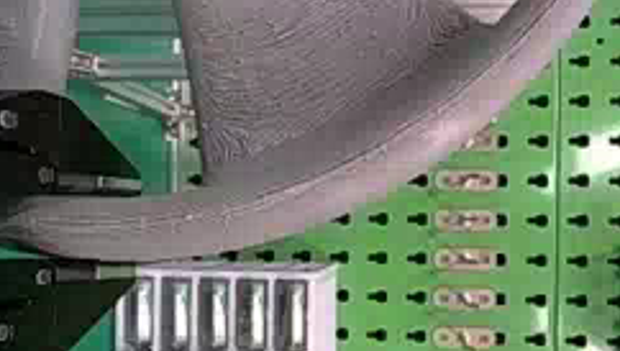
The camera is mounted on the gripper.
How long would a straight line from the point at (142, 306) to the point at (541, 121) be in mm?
Approximately 520 millimeters.
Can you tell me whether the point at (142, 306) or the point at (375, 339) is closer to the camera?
The point at (142, 306).
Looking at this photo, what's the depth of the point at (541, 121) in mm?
Approximately 678 millimeters.
